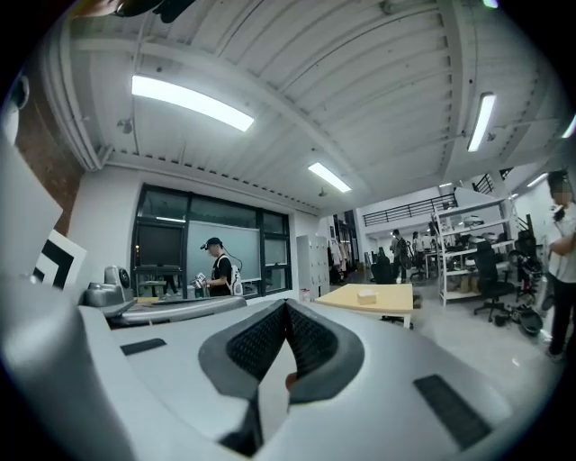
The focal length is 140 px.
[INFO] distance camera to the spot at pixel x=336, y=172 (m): 2.5
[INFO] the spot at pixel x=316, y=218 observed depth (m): 4.5
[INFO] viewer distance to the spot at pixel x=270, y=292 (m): 3.3
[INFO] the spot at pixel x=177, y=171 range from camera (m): 1.9
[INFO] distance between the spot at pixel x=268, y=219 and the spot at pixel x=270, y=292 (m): 1.9
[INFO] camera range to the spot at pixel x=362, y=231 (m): 6.1
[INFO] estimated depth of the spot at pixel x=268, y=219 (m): 3.7
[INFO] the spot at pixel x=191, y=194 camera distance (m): 2.4
